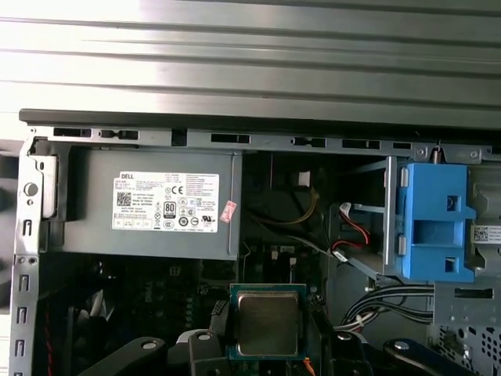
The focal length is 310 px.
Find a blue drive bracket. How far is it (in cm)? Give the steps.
Location: (434, 211)
Edge pixels: (434, 280), (437, 164)
Apparent span = sqrt((437 - 434)^2 + (280 - 164)^2) = 116 px
Physical span: about 8.0 cm
Depth = focal length * physical span / apparent span = 310 * 8.0 / 116 = 21.4 cm
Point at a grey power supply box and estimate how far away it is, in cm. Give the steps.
Location: (166, 204)
Edge pixels: (76, 198), (239, 206)
Apparent span = sqrt((239 - 76)^2 + (206 - 198)^2) = 163 px
Physical span: about 12.0 cm
Depth = focal length * physical span / apparent span = 310 * 12.0 / 163 = 22.8 cm
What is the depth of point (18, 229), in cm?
21.3
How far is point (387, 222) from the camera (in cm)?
21.9
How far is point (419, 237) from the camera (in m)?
0.218
